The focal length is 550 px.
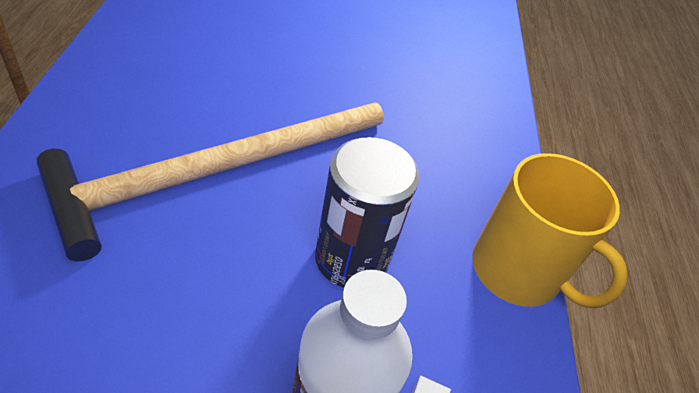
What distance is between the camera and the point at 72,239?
43.5 cm

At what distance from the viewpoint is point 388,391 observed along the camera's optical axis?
0.28 metres

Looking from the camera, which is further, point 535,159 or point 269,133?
point 269,133

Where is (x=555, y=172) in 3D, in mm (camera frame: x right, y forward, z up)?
(177, 474, 20)

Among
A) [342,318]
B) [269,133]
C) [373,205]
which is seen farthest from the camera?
[269,133]

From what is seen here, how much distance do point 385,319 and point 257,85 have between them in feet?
1.43

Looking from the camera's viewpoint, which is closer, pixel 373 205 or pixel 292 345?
pixel 373 205

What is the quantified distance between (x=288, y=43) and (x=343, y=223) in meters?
0.36

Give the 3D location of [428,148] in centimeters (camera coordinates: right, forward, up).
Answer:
(8.6, 60.2, 5.2)

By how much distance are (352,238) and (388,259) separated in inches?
2.10

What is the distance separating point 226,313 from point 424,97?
35.7 cm

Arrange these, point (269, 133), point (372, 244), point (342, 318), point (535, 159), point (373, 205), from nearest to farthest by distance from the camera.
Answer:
point (342, 318) < point (373, 205) < point (372, 244) < point (535, 159) < point (269, 133)

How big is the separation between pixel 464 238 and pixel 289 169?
185 millimetres

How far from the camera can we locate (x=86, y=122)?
0.55 metres

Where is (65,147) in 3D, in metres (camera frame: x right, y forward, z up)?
(-0.272, 0.529, 0.047)

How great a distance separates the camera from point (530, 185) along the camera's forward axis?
1.602 ft

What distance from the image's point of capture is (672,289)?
134.8cm

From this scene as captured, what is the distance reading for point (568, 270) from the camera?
44.6cm

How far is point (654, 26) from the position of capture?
221.7 centimetres

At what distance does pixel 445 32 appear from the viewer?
29.99 inches

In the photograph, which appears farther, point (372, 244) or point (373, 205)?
point (372, 244)

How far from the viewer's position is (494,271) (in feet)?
1.56

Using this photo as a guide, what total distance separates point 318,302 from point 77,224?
20.4cm
